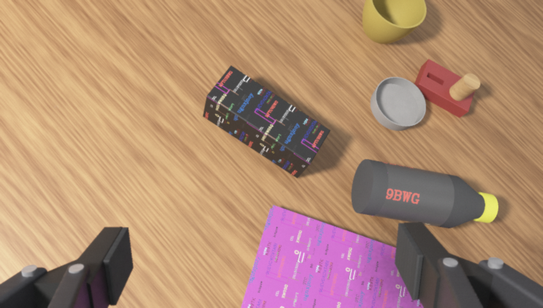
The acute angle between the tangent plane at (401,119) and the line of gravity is 90 deg.
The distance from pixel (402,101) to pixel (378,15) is 10.0 cm.
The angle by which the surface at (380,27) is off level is 83 deg.
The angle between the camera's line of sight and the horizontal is 65 deg.
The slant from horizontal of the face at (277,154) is 90 deg.
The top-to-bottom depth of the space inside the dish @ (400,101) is 1.2 cm.
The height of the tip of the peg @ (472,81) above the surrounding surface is 2.8 cm.
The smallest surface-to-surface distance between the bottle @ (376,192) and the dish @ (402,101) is 5.5 cm.
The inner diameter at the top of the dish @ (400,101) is 6.0 cm.
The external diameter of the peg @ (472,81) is 2.0 cm.
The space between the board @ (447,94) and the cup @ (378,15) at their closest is 3.8 cm.
